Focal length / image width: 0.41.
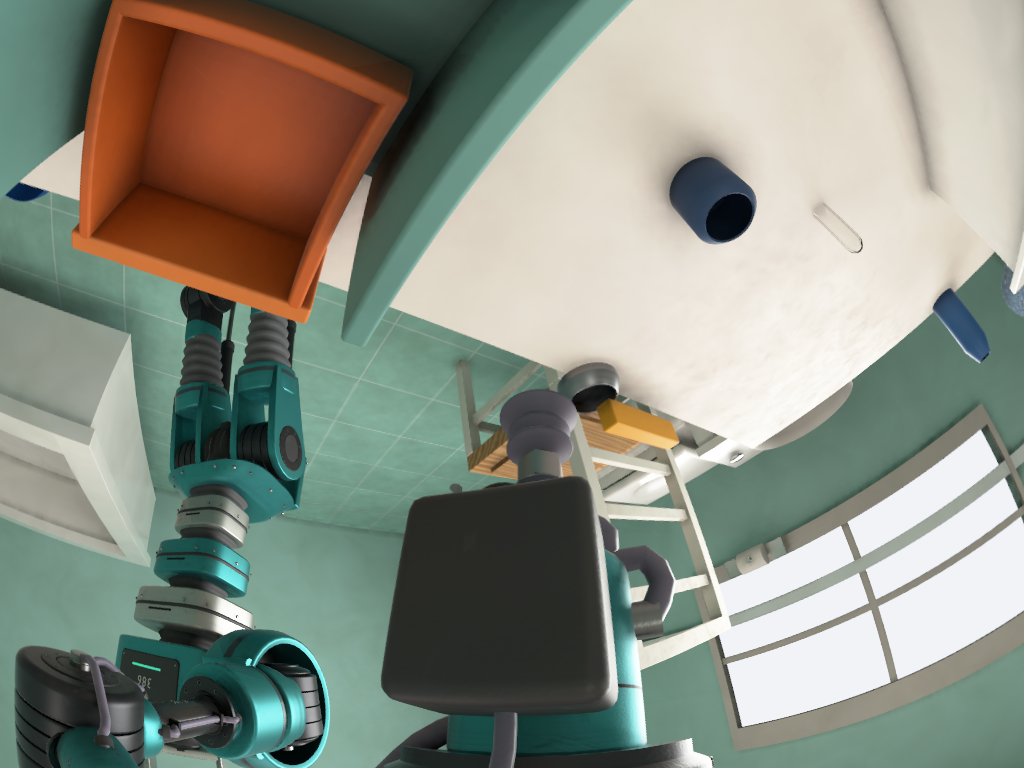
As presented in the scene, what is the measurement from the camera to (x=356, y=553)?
3.00 meters

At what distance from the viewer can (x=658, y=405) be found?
20.38 inches

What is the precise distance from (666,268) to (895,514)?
6.938ft

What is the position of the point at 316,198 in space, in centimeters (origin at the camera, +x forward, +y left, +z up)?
(20.5, 11.1, 10.5)

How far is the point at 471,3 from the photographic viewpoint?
0.15 m

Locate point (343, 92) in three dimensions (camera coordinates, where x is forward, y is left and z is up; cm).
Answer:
(16.2, 8.3, 14.4)

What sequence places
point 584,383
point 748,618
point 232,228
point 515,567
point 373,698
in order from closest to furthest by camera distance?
point 515,567, point 232,228, point 584,383, point 748,618, point 373,698

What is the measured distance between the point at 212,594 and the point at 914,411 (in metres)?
2.60

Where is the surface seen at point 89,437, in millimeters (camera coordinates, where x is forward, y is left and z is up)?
(772, 1221, -155)

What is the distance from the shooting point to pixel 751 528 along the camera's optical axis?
2.01 m

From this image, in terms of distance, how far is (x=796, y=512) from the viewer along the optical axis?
5.982 ft

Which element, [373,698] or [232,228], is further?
[373,698]

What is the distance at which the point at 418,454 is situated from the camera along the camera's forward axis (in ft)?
7.61

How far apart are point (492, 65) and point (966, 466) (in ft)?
7.81

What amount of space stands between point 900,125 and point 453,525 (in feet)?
1.56

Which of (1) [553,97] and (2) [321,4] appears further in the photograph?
(1) [553,97]

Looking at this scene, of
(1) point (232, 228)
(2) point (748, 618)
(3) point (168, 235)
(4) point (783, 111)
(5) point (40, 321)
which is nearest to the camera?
(3) point (168, 235)

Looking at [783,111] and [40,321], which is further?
[40,321]

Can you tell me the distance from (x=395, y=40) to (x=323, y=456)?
2.33 m

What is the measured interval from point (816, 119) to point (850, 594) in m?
2.23

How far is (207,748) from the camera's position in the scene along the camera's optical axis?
0.21m

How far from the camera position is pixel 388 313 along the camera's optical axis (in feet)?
4.84

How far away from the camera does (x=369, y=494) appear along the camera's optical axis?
265.1 centimetres
